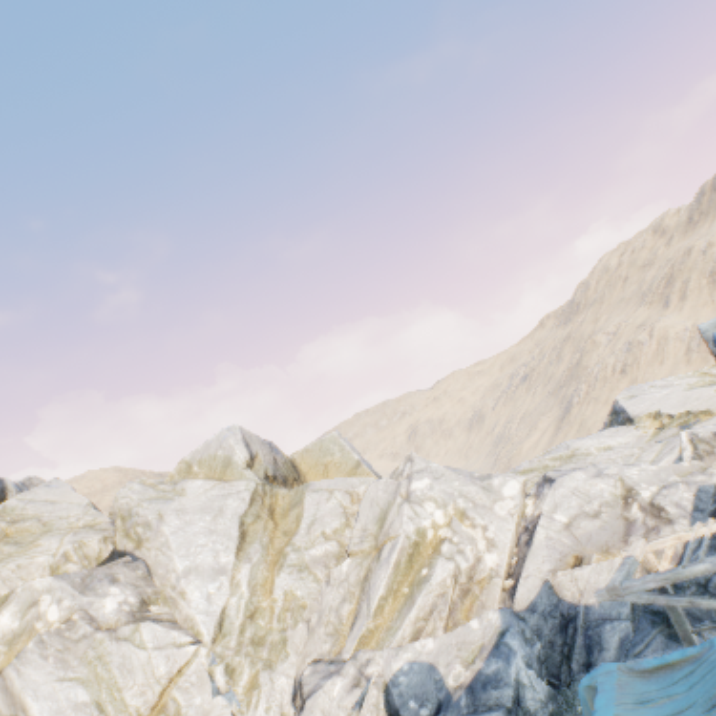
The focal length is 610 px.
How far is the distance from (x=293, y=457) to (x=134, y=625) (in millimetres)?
12753

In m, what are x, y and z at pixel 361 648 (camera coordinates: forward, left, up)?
(18.75, -0.12, -9.21)

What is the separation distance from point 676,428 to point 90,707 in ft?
83.1

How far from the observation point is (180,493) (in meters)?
26.5

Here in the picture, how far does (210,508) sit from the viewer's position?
2583cm

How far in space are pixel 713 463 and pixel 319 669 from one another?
47.3 feet

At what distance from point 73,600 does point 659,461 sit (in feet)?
75.6

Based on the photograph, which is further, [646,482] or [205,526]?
[205,526]

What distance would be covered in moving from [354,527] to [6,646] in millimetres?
13760

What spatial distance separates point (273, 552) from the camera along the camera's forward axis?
81.9 feet

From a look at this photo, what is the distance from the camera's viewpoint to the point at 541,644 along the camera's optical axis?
16785mm

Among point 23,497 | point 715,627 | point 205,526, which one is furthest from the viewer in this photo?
point 23,497

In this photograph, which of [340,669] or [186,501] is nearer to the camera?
[340,669]

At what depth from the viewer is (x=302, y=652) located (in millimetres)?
21075

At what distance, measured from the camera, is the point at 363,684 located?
1743 cm

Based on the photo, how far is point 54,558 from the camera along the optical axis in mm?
25683

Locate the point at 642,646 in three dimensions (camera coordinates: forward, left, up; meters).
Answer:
(14.84, -7.10, -7.26)

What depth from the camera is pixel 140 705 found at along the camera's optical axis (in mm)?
20363

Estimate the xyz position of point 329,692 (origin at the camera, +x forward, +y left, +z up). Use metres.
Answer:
(17.87, 0.86, -10.12)

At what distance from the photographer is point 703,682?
21.0 feet

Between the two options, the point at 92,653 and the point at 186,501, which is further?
the point at 186,501

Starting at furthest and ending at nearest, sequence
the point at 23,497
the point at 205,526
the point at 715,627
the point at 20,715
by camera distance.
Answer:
the point at 23,497
the point at 205,526
the point at 20,715
the point at 715,627

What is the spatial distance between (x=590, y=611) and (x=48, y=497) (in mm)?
25929
